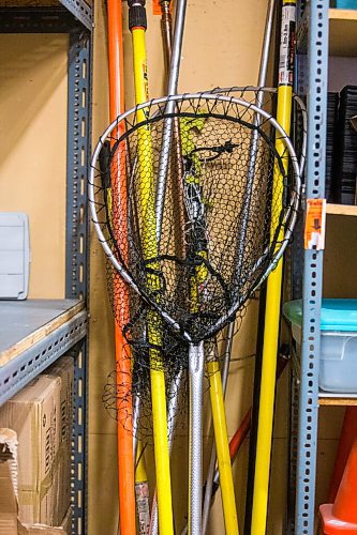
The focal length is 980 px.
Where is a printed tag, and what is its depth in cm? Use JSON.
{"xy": [286, 46], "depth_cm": 215.2}
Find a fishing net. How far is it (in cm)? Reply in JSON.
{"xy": [188, 238], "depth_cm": 216.8}
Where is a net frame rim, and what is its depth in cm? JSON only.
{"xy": [287, 214], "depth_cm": 208.9}
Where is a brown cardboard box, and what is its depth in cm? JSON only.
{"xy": [64, 434], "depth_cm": 220.1}
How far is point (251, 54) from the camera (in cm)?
232.9
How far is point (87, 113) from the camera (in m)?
2.333
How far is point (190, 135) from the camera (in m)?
2.267
